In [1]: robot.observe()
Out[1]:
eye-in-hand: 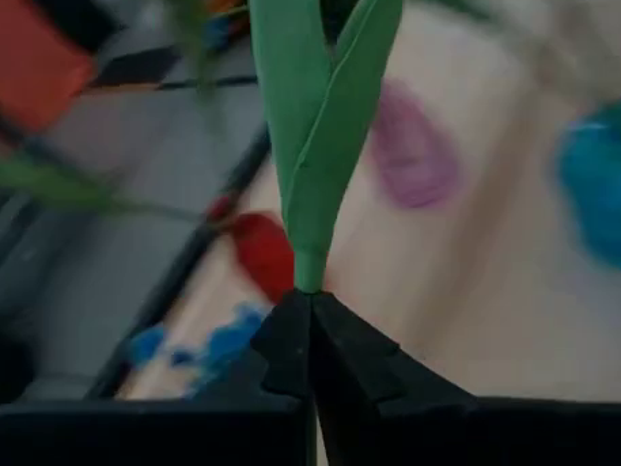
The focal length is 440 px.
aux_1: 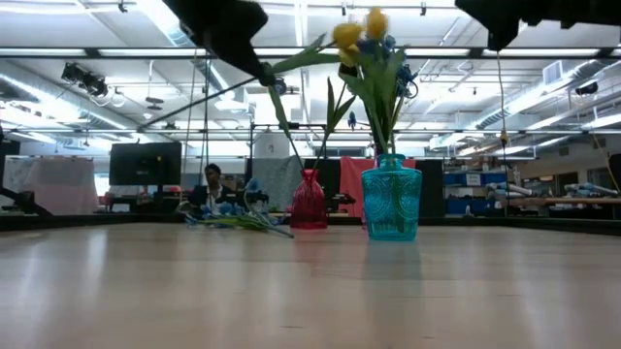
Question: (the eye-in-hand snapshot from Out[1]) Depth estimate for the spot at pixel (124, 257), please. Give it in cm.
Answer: 211 cm

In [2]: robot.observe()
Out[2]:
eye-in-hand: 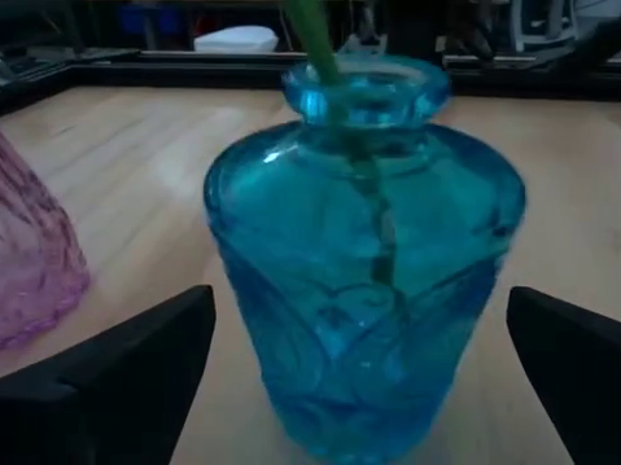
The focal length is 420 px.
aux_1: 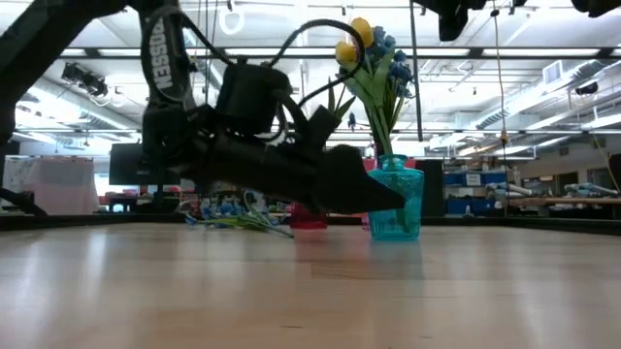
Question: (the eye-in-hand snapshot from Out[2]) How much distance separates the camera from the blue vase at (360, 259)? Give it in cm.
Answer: 7 cm

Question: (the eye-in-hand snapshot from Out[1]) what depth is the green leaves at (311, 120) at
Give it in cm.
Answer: 11 cm

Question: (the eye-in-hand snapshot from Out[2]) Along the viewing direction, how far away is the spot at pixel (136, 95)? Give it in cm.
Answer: 44 cm

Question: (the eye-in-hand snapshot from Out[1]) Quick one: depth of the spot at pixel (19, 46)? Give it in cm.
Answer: 329 cm

